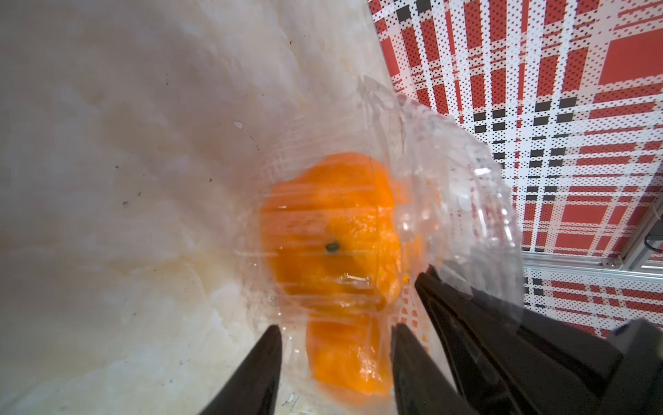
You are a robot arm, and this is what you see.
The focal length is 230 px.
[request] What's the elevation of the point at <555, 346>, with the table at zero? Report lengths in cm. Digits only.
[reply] 17.1
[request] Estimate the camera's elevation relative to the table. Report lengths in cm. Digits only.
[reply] 15.1
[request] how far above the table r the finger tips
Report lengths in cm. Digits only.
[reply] 9.7
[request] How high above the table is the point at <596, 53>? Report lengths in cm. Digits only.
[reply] 28.4
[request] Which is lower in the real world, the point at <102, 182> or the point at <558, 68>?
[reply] point at <102, 182>
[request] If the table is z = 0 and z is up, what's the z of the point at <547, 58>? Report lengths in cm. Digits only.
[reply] 22.8
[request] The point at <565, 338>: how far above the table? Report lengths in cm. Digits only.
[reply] 17.5
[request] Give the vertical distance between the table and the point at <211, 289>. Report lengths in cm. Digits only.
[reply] 0.0
